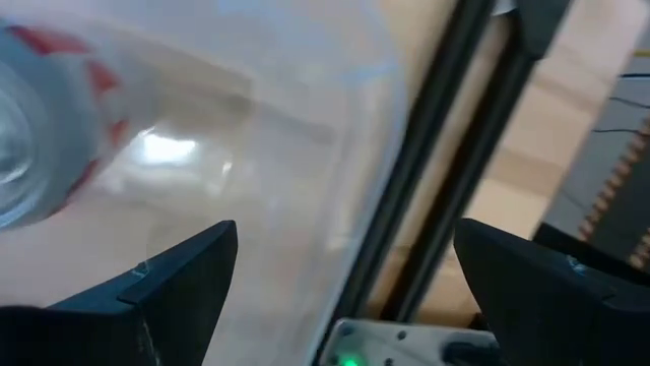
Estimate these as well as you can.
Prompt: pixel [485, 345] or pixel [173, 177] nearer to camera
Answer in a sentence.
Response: Pixel [173, 177] sits closer.

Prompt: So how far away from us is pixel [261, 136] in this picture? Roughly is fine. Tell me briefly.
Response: About 9in.

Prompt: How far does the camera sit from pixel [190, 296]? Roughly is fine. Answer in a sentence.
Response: That's 3in.

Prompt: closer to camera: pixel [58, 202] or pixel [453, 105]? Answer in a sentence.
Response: Pixel [58, 202] is the nearer one.

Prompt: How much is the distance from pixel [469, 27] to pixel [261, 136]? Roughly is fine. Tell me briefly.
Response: Looks like 7in.

